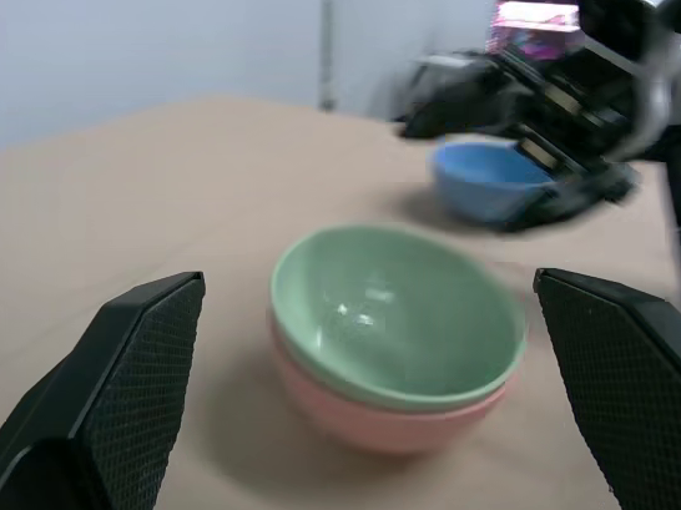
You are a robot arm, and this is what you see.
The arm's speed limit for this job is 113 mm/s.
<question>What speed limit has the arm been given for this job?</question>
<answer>113 mm/s</answer>
<question>please estimate depth for pixel (90, 414)</question>
<answer>roughly 0.057 meters</answer>
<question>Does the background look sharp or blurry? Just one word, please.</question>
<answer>Blurry</answer>
<question>From this vantage point, how far off is the pink bowl at (381, 415)?</question>
<answer>roughly 0.206 meters</answer>
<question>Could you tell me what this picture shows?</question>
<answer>A black gripper's jaws frame a green bowl nested in a pink one on a tan table, with a blue bowl and another dark robotic arm blurred behind.</answer>
